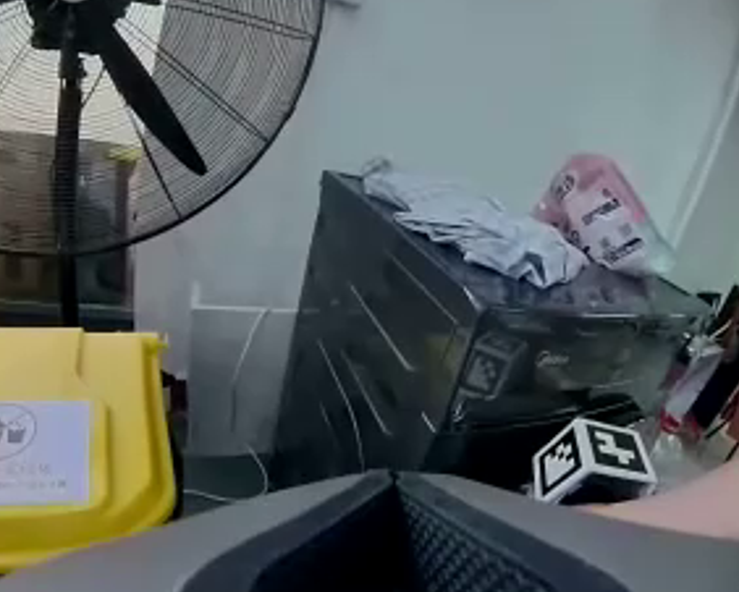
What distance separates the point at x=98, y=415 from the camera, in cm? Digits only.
43.5

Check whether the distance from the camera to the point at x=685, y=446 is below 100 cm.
Nope

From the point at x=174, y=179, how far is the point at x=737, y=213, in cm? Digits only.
373.1

